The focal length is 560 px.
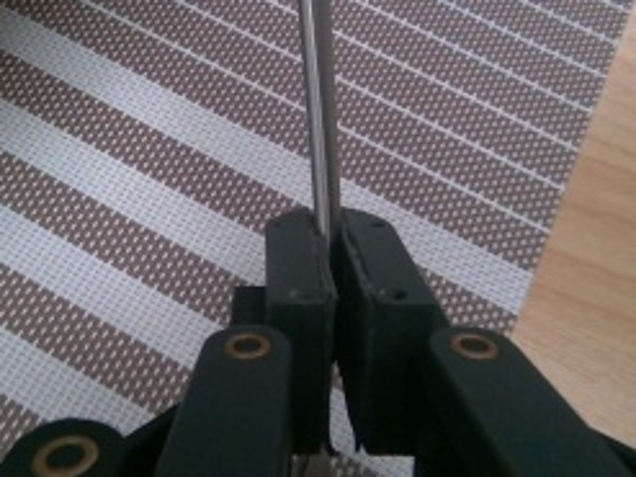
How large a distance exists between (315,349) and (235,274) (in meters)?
0.05

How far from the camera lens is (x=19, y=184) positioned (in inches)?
4.92

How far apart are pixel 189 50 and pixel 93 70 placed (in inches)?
0.97

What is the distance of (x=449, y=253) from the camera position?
0.14 m

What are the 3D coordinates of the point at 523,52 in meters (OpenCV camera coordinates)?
(0.056, -0.051, 0.156)

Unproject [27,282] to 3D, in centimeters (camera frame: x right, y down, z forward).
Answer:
(-6.4, 1.0, 11.9)

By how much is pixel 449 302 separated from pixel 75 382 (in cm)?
8.4

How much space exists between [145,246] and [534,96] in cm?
10.8

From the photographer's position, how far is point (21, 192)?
125 millimetres

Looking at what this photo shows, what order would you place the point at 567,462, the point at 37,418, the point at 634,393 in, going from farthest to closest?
the point at 634,393, the point at 37,418, the point at 567,462

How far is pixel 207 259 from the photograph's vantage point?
126mm

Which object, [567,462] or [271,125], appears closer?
[567,462]

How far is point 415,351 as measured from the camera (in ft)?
0.25

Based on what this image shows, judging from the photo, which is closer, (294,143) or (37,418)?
(37,418)

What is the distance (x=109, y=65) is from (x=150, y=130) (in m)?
0.02

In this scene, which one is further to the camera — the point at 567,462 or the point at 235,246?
the point at 235,246

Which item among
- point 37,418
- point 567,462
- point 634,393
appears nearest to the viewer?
point 567,462

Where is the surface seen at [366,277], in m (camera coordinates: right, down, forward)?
(0.007, 0.006, 0.082)

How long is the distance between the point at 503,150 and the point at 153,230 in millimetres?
89

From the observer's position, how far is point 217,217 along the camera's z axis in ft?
0.42

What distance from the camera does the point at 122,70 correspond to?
0.451 ft

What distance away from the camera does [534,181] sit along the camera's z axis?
14.4 cm

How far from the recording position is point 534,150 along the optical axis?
14.7 cm
